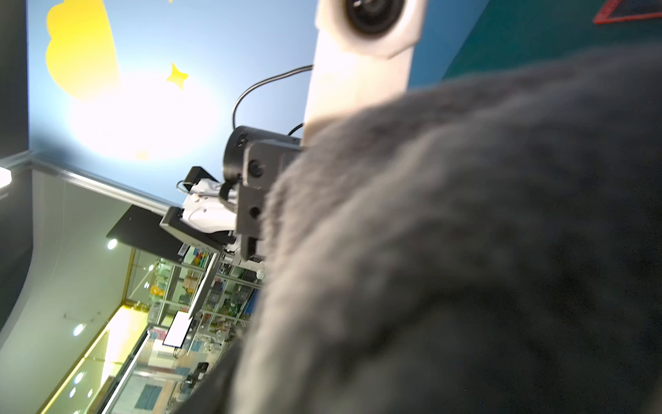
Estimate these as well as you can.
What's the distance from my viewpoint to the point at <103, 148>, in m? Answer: Around 0.662 m.
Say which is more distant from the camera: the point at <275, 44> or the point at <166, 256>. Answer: The point at <166, 256>.
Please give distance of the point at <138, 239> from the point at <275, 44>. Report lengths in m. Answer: Around 0.737 m.
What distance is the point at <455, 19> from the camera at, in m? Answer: Around 0.573 m.
